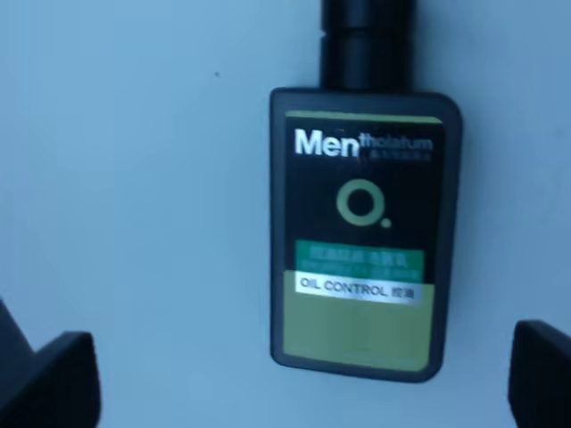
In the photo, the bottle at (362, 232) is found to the right of the gripper.
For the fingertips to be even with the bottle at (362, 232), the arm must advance 62 mm.
